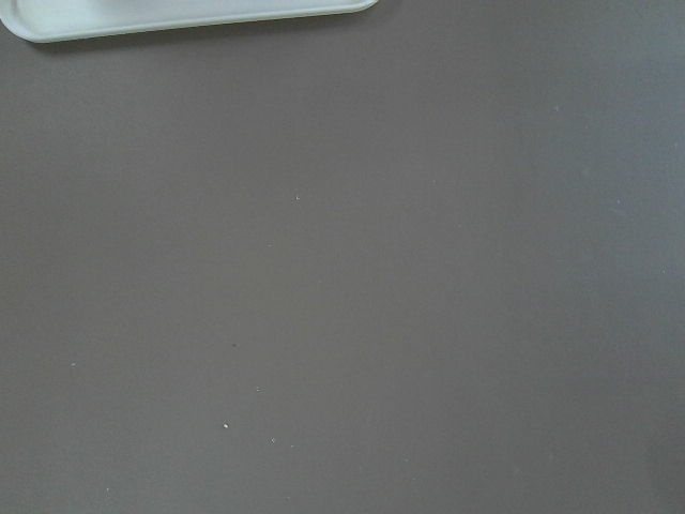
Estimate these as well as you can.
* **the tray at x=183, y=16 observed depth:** 38 centimeters
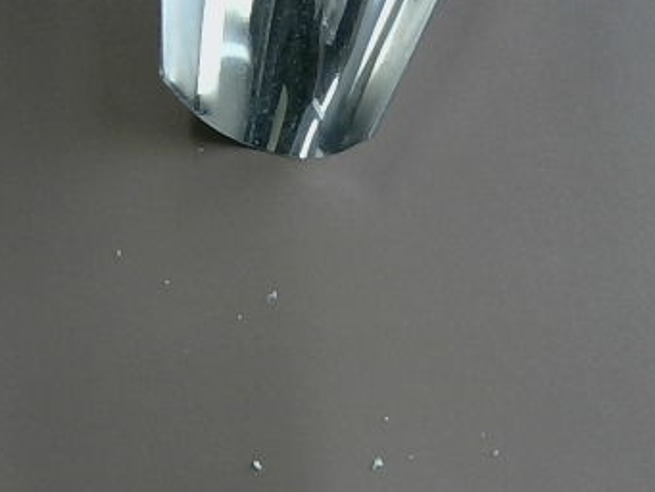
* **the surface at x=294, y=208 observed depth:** 29 centimeters
